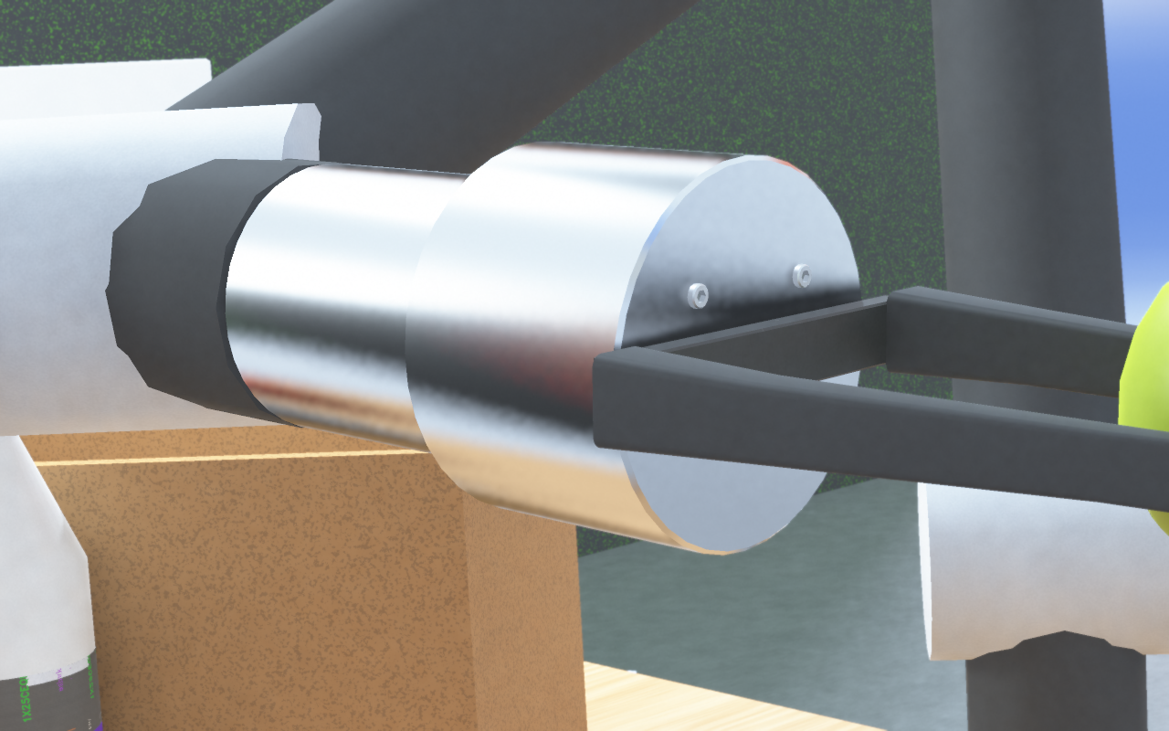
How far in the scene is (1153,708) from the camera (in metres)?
3.647

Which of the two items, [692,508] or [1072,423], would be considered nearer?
[1072,423]

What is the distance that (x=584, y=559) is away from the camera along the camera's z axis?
5.023m

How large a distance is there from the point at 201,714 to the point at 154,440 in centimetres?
31.9

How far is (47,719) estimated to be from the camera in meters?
0.846

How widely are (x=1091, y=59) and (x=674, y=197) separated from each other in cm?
43.0

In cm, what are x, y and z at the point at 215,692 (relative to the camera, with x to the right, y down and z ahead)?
(-15.2, 13.5, 90.2)

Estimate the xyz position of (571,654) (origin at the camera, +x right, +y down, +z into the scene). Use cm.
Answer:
(-0.7, 15.2, 114.8)

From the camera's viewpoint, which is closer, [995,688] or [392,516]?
[995,688]

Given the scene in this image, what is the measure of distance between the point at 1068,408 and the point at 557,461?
383 millimetres

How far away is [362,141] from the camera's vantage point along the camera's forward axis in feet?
1.940

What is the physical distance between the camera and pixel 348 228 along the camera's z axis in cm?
48.6

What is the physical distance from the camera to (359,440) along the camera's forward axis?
3.874 feet

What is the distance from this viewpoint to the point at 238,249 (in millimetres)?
506

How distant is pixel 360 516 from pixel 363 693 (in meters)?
0.073

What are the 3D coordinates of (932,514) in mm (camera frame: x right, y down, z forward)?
(121, 52, 762)

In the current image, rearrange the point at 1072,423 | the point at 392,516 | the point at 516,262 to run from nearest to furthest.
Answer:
the point at 1072,423 → the point at 516,262 → the point at 392,516

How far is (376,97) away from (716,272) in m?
0.190

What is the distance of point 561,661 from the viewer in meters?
1.113

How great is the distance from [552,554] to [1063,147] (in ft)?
1.310

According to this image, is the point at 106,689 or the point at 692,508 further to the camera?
the point at 106,689

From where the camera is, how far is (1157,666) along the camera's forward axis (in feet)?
12.771

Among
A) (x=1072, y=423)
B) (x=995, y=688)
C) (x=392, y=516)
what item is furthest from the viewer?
(x=392, y=516)
